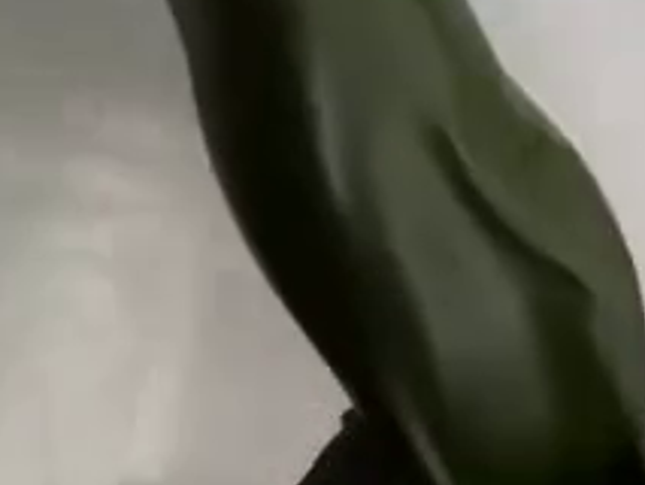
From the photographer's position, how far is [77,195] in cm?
18.3

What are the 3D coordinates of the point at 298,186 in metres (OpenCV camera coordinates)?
(-0.002, -0.005, 0.089)

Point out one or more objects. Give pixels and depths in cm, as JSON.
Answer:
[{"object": "green elongated vegetable", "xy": [389, 192], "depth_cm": 8.9}]

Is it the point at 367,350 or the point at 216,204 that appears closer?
the point at 367,350

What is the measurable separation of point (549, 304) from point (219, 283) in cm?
11.4

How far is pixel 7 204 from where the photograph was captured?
18.0 centimetres

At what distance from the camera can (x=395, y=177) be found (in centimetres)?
8.9

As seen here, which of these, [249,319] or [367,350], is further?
[249,319]

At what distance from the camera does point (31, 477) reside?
20.4 centimetres

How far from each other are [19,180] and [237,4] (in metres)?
0.102

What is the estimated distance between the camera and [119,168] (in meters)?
0.183

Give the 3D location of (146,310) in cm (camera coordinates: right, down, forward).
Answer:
(-3.4, 1.4, 19.7)

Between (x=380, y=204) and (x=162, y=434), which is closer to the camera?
(x=380, y=204)

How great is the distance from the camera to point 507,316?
0.304 feet

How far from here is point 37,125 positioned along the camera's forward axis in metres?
0.175

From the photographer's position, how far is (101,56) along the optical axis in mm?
172

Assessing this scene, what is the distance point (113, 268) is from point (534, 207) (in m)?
0.115
